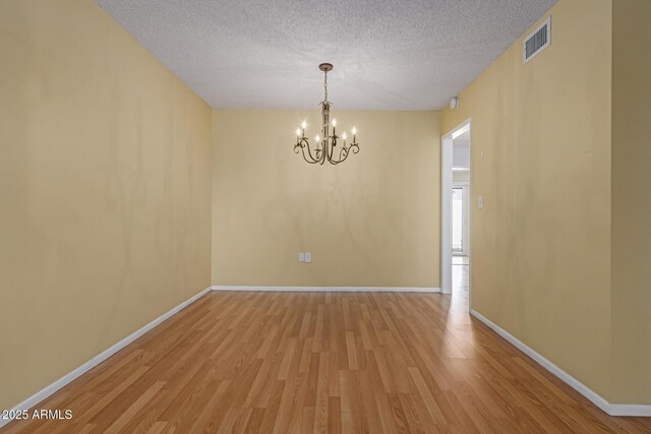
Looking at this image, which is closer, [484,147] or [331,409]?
[331,409]

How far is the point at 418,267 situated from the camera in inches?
191

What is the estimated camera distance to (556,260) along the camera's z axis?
2350 mm

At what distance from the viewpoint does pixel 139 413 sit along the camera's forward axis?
6.03 ft

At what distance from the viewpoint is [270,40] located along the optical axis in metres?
2.89

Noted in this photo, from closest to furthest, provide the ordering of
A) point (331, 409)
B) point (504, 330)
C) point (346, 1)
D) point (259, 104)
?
point (331, 409) → point (346, 1) → point (504, 330) → point (259, 104)

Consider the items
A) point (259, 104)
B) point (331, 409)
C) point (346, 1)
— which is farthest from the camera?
point (259, 104)

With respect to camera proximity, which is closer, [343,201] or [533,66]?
[533,66]

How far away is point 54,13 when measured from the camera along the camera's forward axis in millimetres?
2035

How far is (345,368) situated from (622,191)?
6.79 ft

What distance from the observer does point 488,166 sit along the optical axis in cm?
343

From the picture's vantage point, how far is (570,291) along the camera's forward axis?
2.22 m

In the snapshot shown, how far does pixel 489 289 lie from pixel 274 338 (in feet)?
7.33

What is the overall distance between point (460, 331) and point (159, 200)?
3.31 meters

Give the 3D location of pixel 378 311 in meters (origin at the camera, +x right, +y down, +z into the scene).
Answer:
(0.63, 1.12, 3.86)

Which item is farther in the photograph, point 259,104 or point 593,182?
point 259,104

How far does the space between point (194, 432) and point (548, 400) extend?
2.07 metres

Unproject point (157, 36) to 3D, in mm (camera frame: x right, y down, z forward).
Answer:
(-1484, -1596, 2875)

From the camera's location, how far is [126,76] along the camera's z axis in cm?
281

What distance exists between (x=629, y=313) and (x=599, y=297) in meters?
0.15

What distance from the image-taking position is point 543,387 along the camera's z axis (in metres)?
2.15

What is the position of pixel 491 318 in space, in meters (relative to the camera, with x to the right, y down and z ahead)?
(1.69, 1.03, 3.31)

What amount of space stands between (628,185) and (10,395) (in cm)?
363
